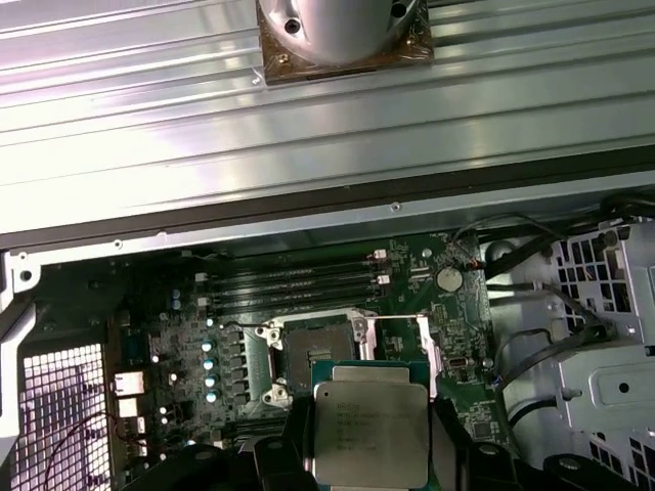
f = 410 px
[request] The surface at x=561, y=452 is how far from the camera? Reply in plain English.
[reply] Around 329 millimetres.
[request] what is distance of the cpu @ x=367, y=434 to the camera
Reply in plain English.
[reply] Approximately 143 millimetres.
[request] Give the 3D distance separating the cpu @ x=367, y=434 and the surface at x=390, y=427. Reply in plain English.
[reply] Around 8 millimetres, point to point.
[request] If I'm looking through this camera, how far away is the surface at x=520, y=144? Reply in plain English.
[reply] It's roughly 365 millimetres from the lens.
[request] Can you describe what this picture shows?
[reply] A black gripper holds a square metal-topped processor above the open inside of a computer, with a motherboard, cables and a metal case around it.
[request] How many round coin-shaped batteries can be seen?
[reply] one
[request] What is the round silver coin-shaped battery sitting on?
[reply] the green circuit board
